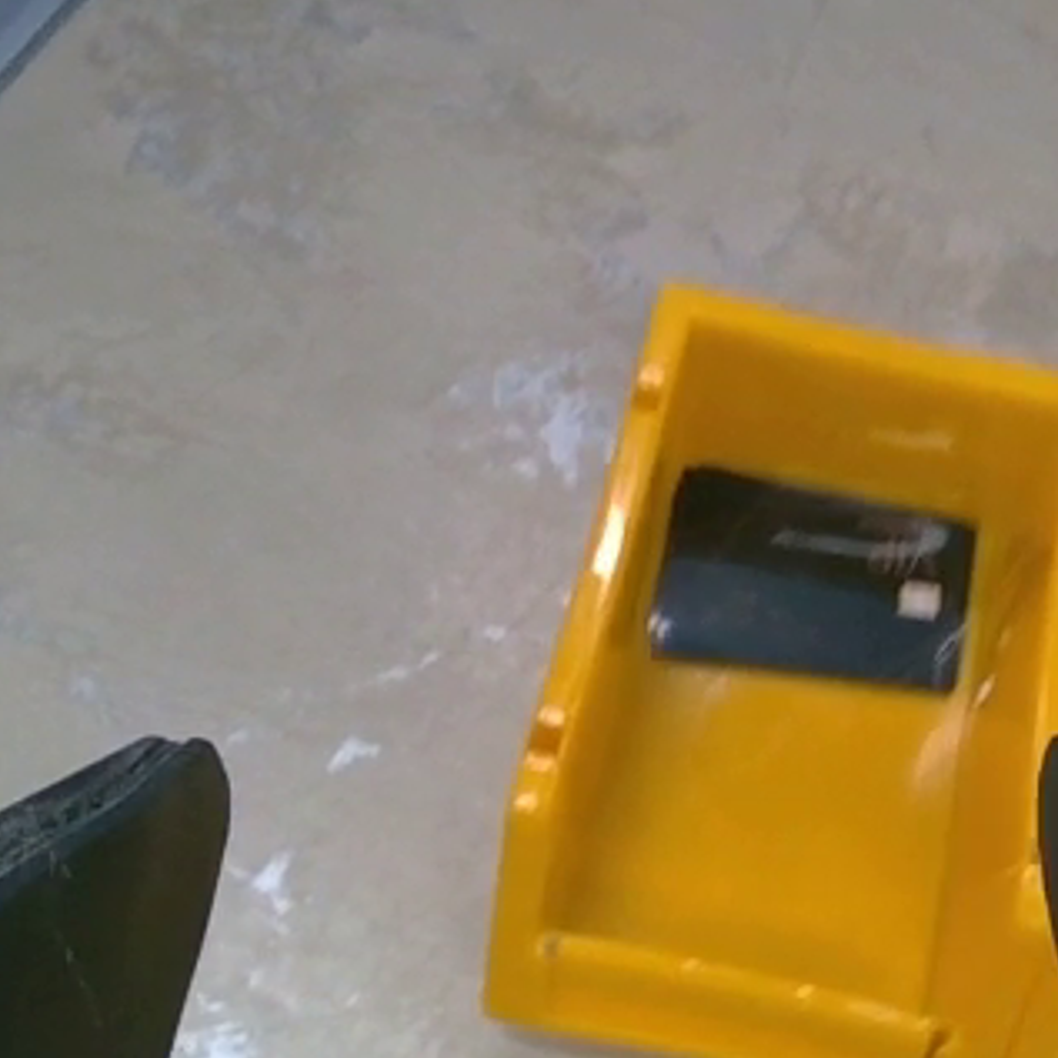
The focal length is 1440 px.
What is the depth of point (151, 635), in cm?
39.8
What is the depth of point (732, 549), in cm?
41.5
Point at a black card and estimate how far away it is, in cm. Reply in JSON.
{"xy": [809, 582], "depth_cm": 41.4}
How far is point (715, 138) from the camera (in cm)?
48.4
